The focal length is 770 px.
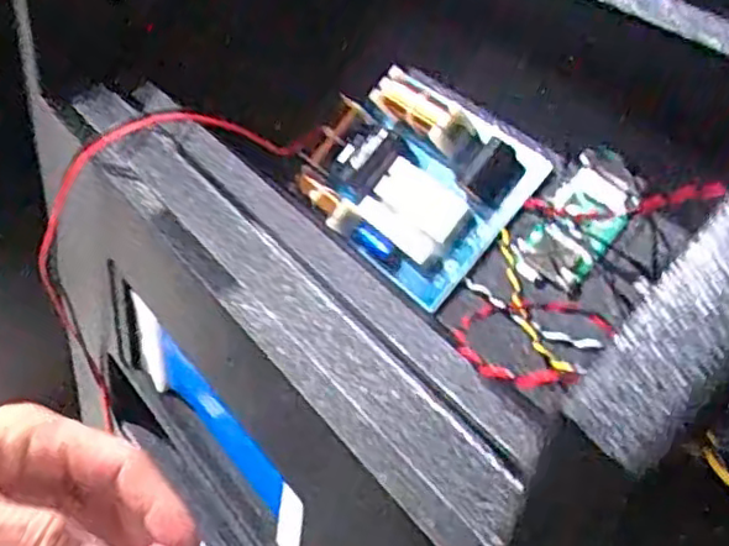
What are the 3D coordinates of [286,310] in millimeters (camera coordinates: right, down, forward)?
(-36, 17, 357)

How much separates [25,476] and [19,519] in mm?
22

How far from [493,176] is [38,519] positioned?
31.4 cm

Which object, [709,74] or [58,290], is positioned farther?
[58,290]

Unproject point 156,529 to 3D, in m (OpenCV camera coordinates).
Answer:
(-0.085, 0.104, 0.316)

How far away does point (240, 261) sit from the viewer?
1.252ft

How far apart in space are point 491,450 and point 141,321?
275 millimetres

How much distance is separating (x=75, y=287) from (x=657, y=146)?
0.387m

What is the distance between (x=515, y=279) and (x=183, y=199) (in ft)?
0.634

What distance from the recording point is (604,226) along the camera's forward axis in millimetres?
430

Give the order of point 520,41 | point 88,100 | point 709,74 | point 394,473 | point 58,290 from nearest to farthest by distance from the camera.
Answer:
point 394,473 < point 709,74 < point 520,41 < point 88,100 < point 58,290

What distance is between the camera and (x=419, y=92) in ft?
1.692

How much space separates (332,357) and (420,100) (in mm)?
240

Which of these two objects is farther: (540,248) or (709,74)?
(540,248)

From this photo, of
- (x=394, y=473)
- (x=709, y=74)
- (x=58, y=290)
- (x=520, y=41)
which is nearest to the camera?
(x=394, y=473)

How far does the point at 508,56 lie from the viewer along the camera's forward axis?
1.549 ft

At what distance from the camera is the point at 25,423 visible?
0.987 ft

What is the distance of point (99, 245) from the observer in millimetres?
484

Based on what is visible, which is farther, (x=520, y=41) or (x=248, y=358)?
(x=520, y=41)

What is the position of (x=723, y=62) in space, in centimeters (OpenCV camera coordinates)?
(14.9, -8.7, 32.2)

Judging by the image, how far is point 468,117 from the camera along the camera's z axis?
0.488m

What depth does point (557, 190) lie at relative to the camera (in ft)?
1.494

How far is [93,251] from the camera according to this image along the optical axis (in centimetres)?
49.4
